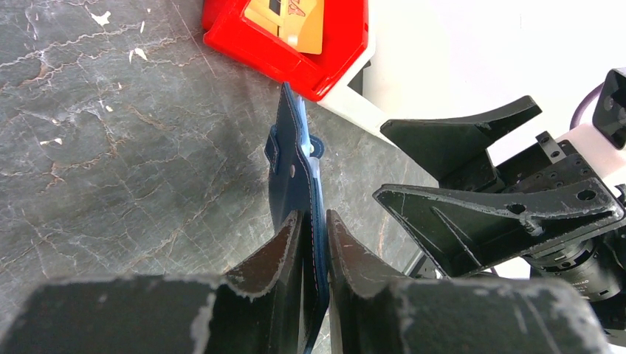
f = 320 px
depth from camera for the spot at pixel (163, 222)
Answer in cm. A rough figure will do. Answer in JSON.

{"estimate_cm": 20}

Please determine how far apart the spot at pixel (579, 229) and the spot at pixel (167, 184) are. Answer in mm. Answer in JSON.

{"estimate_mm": 243}

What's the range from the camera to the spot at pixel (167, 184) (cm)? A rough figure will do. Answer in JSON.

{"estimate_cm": 21}

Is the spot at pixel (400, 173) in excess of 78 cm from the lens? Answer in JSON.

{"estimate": false}

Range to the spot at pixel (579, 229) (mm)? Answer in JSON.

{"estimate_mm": 168}

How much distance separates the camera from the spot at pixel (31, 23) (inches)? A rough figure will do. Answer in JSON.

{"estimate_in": 6}

